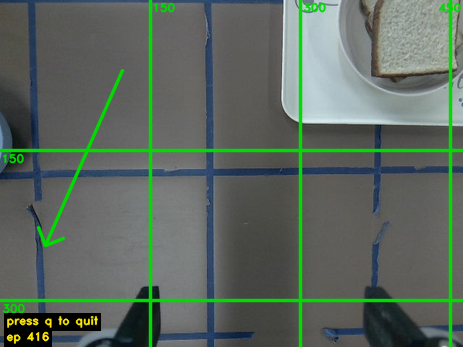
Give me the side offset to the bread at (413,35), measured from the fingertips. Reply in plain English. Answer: Just about 22.4 cm right.
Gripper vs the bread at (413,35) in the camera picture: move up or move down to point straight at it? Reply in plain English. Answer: Shift up.
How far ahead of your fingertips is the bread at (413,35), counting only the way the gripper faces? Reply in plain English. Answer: About 31.0 cm.
